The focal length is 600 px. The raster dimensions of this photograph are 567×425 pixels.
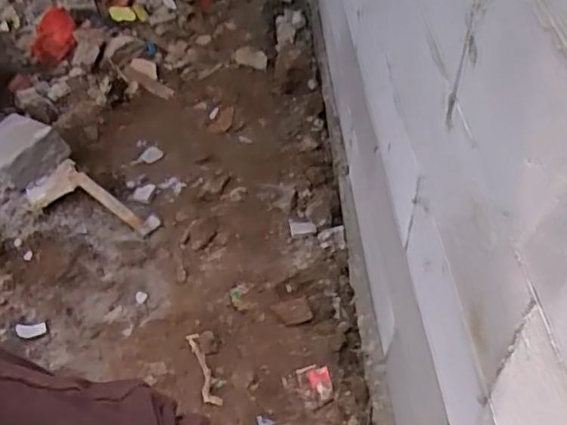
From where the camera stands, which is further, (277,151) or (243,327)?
(277,151)

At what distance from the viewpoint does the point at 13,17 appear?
7.923 ft

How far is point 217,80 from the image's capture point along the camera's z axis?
2305 millimetres

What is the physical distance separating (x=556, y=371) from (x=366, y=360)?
0.894m

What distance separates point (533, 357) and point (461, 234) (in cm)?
21.4

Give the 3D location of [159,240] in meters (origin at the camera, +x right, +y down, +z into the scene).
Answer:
(-0.365, 0.083, 1.773)

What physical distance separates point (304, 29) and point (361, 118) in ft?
3.107

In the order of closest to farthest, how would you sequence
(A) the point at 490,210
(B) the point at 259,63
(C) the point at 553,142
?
(C) the point at 553,142 < (A) the point at 490,210 < (B) the point at 259,63

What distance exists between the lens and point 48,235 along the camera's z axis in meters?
1.777

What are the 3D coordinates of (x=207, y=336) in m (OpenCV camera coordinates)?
(-0.193, 0.313, 1.530)

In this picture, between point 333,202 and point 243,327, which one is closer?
point 243,327

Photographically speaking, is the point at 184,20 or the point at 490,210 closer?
the point at 490,210

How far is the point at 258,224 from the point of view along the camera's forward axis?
1.779m

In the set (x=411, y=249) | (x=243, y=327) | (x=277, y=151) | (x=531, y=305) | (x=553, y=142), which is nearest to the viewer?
(x=553, y=142)

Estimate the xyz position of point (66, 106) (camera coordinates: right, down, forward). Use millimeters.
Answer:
(-780, -381, 2166)

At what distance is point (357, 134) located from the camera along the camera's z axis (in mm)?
1602

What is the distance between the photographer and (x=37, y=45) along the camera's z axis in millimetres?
2258

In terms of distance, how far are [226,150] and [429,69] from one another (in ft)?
3.920

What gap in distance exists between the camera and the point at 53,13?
229.3 cm

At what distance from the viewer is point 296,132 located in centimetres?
202.1

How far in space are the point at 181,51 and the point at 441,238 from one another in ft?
5.748

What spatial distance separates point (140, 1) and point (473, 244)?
208.5 cm

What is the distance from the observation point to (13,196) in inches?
73.97
